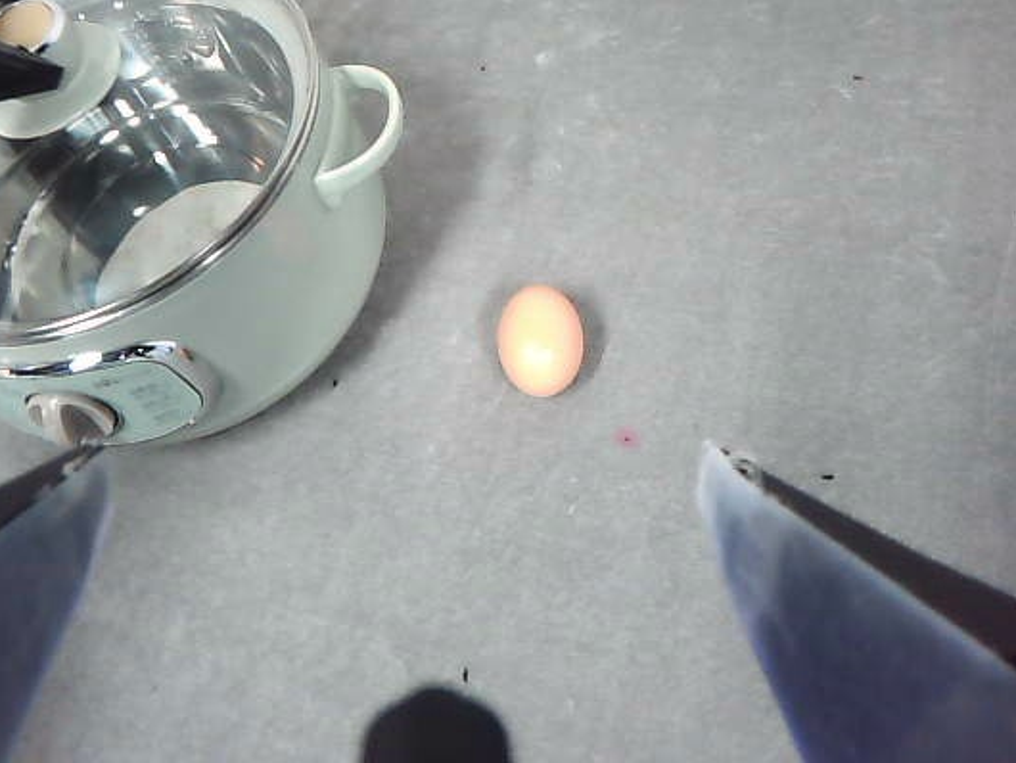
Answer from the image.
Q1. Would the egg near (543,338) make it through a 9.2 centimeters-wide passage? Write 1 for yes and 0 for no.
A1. 1

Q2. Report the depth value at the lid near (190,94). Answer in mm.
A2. Roughly 480 millimeters from the viewpoint.

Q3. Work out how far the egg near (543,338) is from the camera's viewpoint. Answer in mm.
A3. It's 417 millimeters away.

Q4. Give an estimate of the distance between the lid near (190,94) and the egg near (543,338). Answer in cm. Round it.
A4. Roughly 24 centimeters in a straight line.

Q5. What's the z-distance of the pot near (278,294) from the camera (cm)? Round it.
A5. The camera is 40 centimeters from the pot near (278,294).

